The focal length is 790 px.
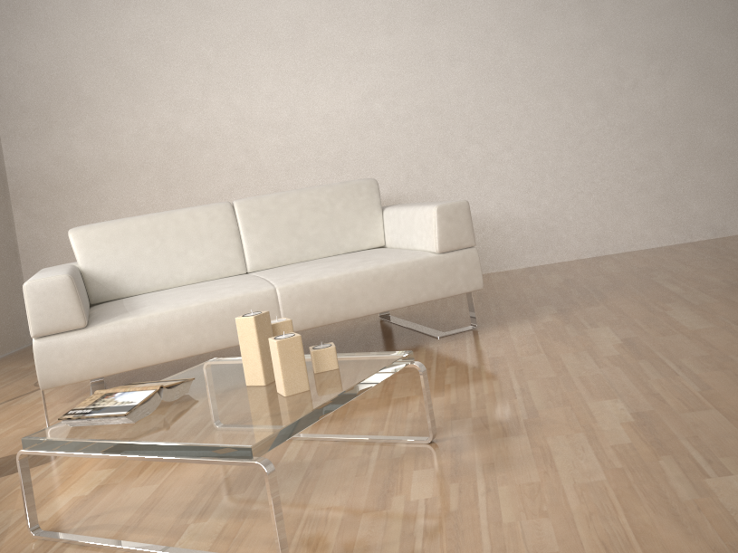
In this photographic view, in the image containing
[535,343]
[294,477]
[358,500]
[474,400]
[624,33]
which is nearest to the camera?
[358,500]

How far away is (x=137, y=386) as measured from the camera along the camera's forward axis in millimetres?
2146

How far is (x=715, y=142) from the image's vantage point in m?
4.90

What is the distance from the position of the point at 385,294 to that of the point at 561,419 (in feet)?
3.86

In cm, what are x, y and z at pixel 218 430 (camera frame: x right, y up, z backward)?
(-33, -33, -179)

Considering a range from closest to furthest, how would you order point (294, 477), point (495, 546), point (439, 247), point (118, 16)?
point (495, 546), point (294, 477), point (439, 247), point (118, 16)

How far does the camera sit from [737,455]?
1.81 m

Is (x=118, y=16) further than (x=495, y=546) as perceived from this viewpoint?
Yes

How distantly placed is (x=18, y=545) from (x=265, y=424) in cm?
75

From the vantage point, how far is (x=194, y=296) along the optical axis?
3.13 meters

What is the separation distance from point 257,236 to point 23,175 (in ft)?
8.34

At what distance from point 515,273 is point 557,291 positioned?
846mm

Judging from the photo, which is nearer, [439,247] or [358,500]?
[358,500]

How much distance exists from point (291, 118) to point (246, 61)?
1.57ft

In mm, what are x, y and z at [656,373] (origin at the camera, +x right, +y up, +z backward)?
(882, -293, -2484)

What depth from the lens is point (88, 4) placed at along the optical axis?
17.0ft

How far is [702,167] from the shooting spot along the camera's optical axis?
493cm

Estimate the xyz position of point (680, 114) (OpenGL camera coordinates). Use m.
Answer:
(1.97, 1.02, -4.89)

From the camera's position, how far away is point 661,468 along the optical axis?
181 centimetres

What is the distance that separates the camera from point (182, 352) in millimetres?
3022

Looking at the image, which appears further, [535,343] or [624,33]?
[624,33]

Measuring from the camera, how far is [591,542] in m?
1.55

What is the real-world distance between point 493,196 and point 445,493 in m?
3.41
